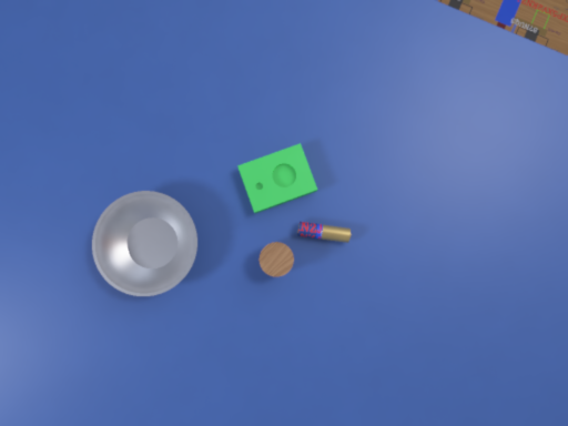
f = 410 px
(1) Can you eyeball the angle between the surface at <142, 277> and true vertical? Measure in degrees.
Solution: 54°
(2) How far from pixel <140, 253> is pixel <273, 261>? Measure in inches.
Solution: 5.3 inches
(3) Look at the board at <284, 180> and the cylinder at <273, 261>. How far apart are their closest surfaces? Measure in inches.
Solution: 1.3 inches
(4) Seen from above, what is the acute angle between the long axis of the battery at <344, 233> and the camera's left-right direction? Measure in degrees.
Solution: 8°
